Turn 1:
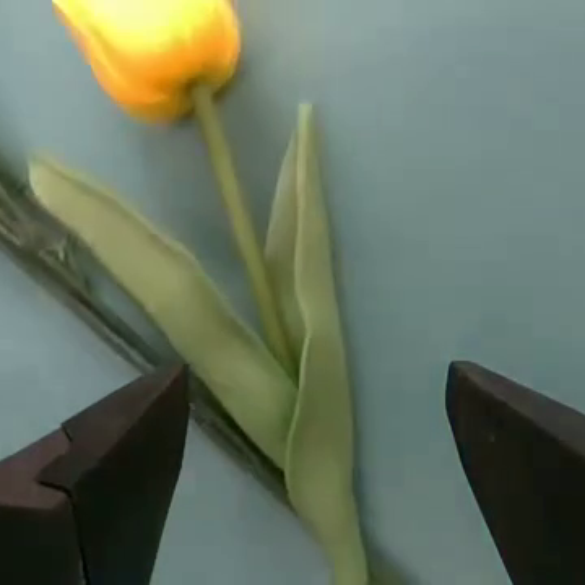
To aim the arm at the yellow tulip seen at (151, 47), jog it 3.5 centimetres to the left and 6.6 centimetres up.
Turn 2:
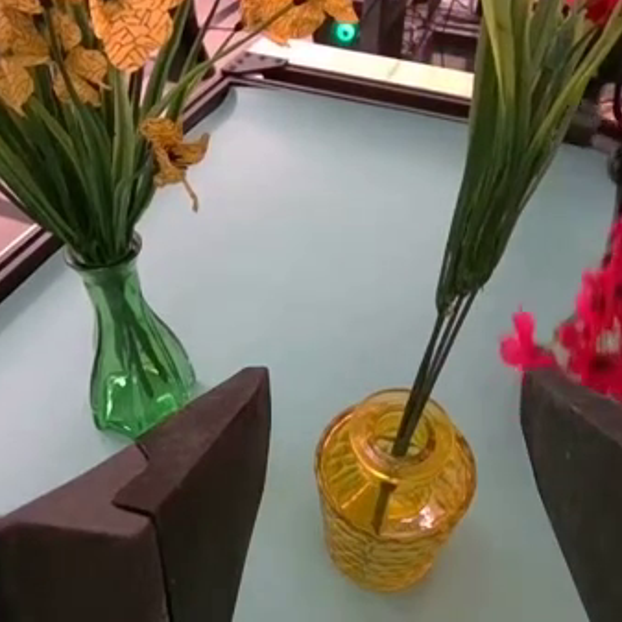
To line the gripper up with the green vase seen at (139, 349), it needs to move 12.6 centimetres to the left.
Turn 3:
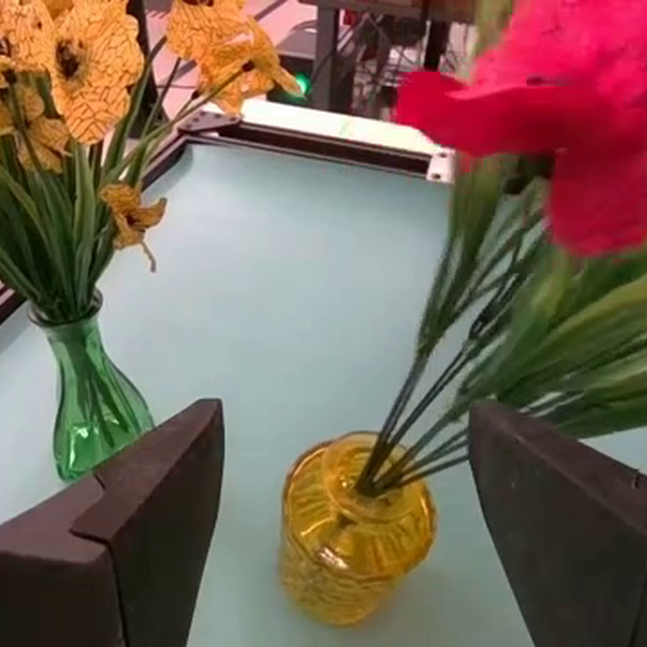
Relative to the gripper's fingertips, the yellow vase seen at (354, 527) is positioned 1.2 centimetres to the right, 10.6 centimetres down and 10.4 centimetres forward.
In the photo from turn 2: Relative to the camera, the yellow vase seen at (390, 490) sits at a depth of 24.1 centimetres.
